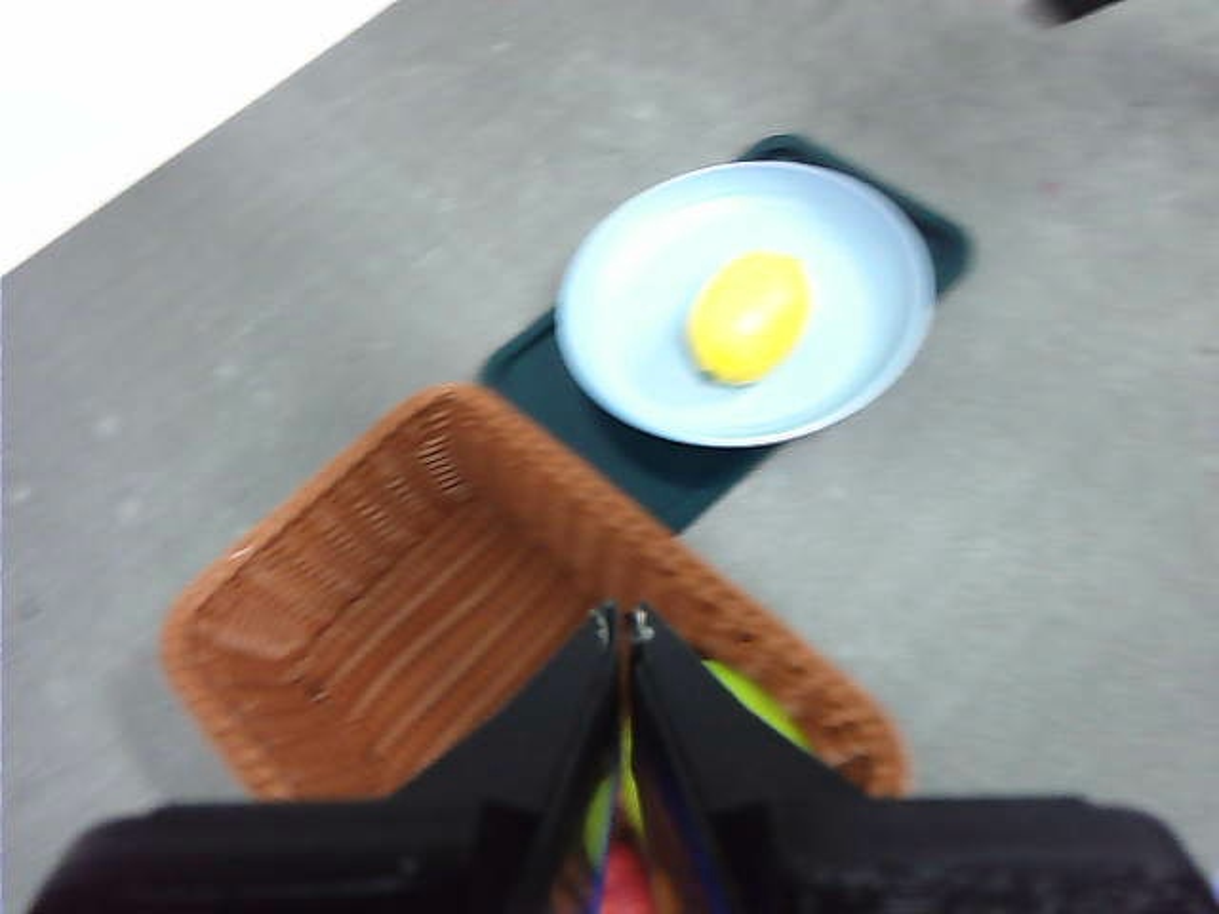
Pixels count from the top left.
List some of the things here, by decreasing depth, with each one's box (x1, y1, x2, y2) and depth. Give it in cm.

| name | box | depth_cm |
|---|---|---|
| light blue plate | [556, 162, 935, 446] | 52.9 |
| dark green tray | [482, 135, 971, 531] | 46.2 |
| brown plastic basket | [164, 385, 907, 798] | 45.0 |
| yellow lemon | [686, 251, 811, 385] | 44.4 |

